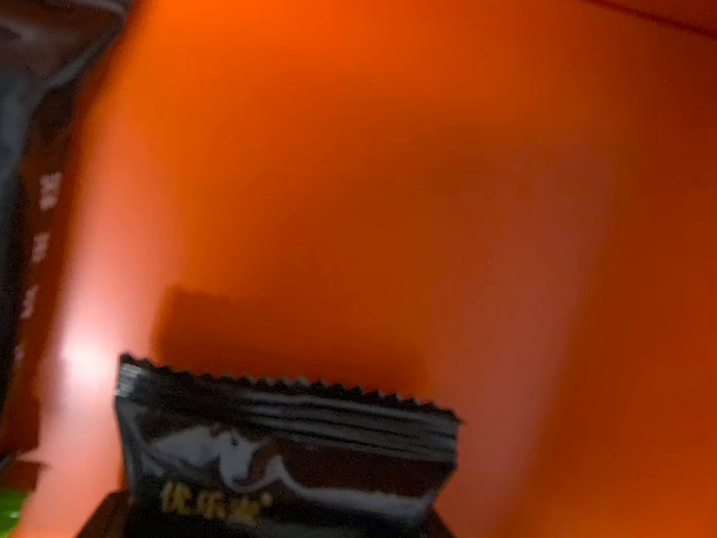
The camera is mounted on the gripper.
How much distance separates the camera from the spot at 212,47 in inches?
3.0
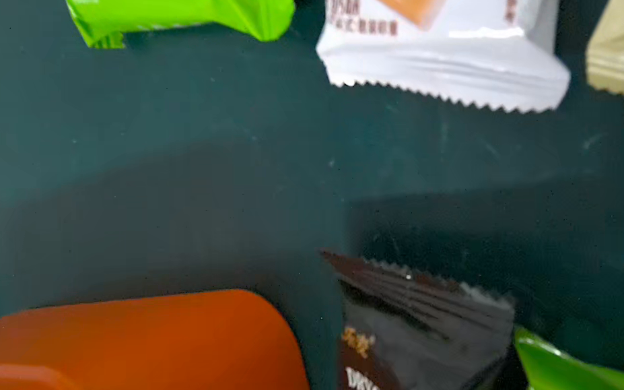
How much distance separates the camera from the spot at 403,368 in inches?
3.3
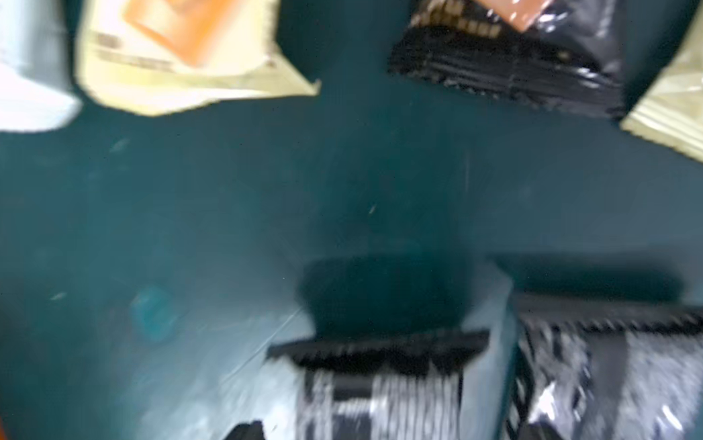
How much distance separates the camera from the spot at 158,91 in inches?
4.1
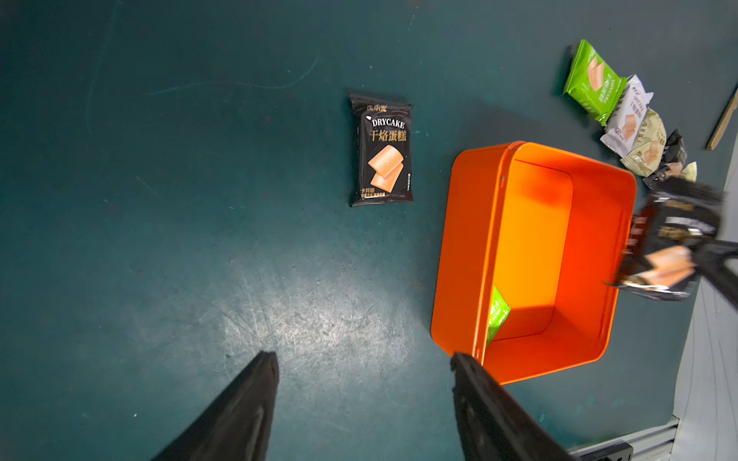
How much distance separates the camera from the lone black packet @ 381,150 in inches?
7.4
